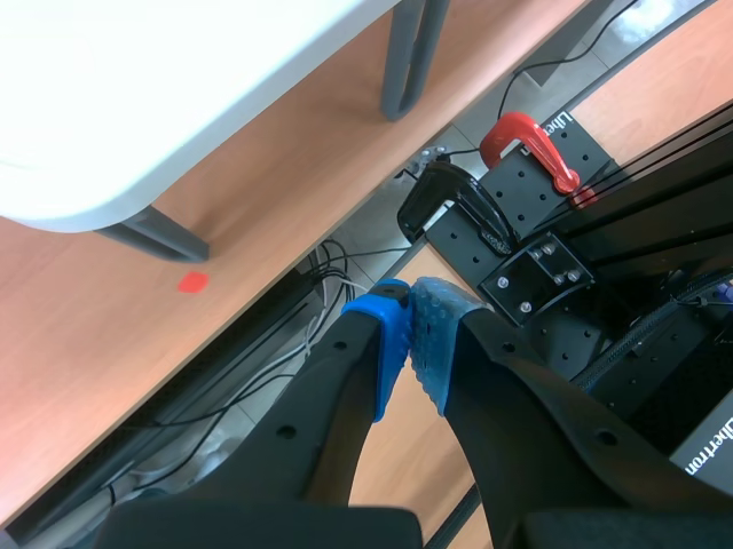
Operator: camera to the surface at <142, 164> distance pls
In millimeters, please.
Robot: About 208 millimeters.
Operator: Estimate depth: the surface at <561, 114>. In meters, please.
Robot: About 0.439 meters.
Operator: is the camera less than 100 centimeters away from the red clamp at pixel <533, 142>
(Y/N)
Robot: Y.
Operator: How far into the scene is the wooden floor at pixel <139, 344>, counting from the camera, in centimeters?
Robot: About 41.4 centimeters.
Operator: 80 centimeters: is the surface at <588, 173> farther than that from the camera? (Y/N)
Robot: N.
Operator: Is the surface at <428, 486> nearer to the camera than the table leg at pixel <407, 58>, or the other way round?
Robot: The table leg at pixel <407, 58>.
